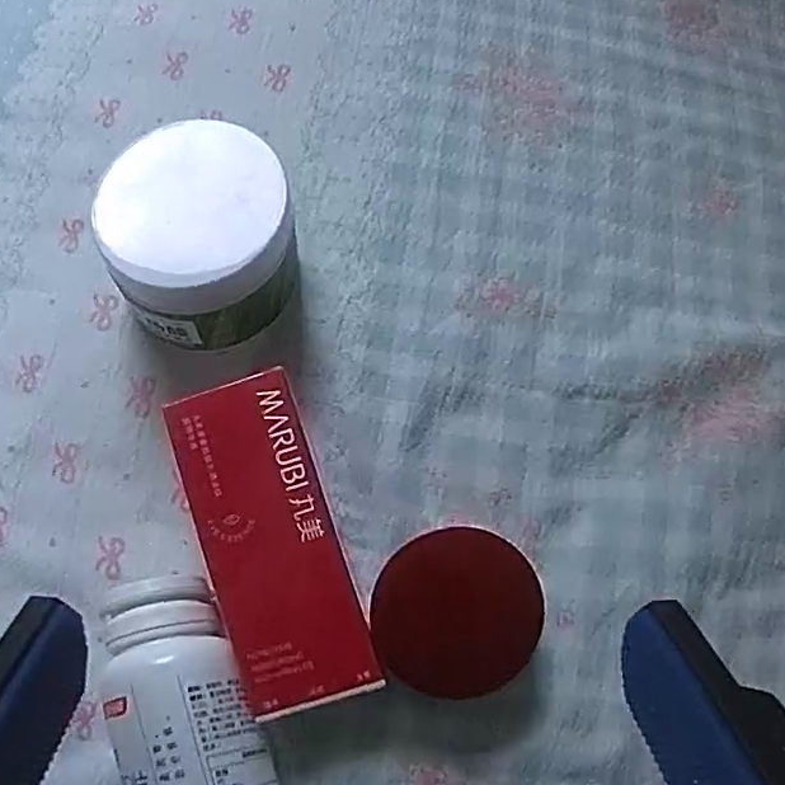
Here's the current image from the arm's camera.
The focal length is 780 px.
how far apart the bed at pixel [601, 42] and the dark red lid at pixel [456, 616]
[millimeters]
270 millimeters
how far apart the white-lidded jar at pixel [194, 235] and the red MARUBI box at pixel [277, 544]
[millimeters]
101 millimeters
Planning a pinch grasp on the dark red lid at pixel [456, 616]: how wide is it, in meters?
0.05 meters
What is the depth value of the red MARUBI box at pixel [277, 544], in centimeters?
23 centimeters
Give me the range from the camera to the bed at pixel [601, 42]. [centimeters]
33 centimeters
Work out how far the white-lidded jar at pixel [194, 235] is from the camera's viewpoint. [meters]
0.24 meters
